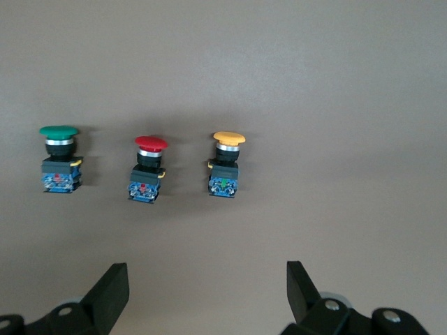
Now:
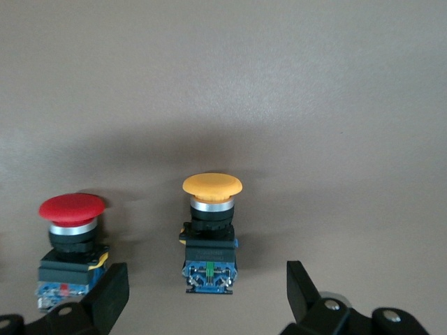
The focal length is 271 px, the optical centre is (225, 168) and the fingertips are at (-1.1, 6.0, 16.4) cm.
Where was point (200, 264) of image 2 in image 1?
[219, 179]
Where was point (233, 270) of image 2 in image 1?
[236, 184]
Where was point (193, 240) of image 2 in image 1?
[216, 165]
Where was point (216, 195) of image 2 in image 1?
[232, 141]
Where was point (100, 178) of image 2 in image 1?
[163, 130]
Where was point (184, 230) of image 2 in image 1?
[210, 161]
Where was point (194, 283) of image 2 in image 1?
[214, 190]
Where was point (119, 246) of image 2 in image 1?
[170, 170]
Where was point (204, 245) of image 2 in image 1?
[222, 169]
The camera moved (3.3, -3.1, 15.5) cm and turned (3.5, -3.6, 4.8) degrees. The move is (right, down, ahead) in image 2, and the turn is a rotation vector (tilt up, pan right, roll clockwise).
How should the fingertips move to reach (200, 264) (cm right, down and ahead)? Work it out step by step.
In image 1: (219, 179)
Lens distortion: small
Corrected for the turn = (219, 179) rotated by (-3.5, 3.6, -4.8) degrees = (238, 195)
Disparity in y = 195 - 264 = -69 px
Pixels from centre = 195 - 168 = 27 px
Depth = (focal length * move down - pixels from centre * move ahead) / disparity = (271 * (-3.1) - 27 * 15.5) / (-69) = (-840.1 - 418.5) / (-69) = -1258.6 / (-69) = 18.2 cm
Right of the camera = (x - centre x) * depth / focal length = (200 - 225) * 18.2 / 271 = -1.7 cm
Down from the camera = (y - centre y) * depth / focal length = (264 - 168) * 18.2 / 271 = 6.4 cm
From the fingertips = (right, down, depth) - fingertips = (-1.7, 6.4, 18.2) - (-1.1, 6.0, 16.4) = (-0.6, 0.4, 1.8) cm
Between the fingers? no
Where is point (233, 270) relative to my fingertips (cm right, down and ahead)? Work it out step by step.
In image 1: (236, 184)
Lens distortion: small
Corrected for the turn = (236, 184) rotated by (-3.5, 3.6, -4.8) degrees = (255, 199)
Disparity in y = 199 - 270 = -71 px
Pixels from centre = 199 - 168 = 31 px
Depth = (focal length * move down - pixels from centre * move ahead) / disparity = (271 * (-3.1) - 31 * 15.5) / (-71) = (-840.1 - 480.5) / (-71) = -1320.6 / (-71) = 18.6 cm
Right of the camera = (x - centre x) * depth / focal length = (233 - 225) * 18.6 / 271 = 0.5 cm
Down from the camera = (y - centre y) * depth / focal length = (270 - 168) * 18.6 / 271 = 7.0 cm
From the fingertips = (right, down, depth) - fingertips = (0.5, 7.0, 18.6) - (-1.1, 6.0, 16.4) = (1.6, 1.0, 2.2) cm
Between the fingers? no
